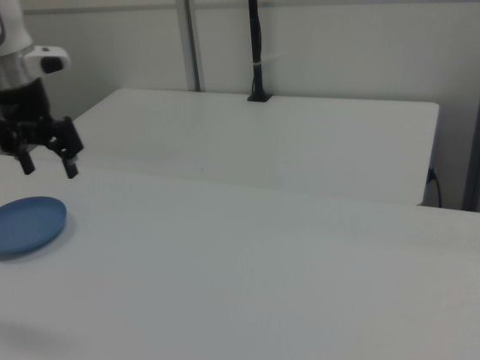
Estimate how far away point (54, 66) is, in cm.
78.0
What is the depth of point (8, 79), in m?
0.75
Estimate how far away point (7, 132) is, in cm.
86.8
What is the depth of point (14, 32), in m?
0.74
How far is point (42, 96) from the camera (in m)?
0.80
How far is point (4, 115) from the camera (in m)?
0.80
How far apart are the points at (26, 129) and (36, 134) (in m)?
0.03
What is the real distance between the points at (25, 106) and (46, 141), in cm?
6.5
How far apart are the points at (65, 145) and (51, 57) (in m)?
0.13
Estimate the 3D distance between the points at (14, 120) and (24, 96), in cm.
4.2
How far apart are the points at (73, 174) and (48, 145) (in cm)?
6.2
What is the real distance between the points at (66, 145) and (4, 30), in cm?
18.8
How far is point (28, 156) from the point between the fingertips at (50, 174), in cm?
5.2
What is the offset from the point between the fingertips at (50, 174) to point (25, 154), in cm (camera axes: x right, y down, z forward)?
-4.4, -3.4, 0.1
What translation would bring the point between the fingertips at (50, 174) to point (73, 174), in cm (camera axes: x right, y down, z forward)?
4.8, 0.2, -3.1
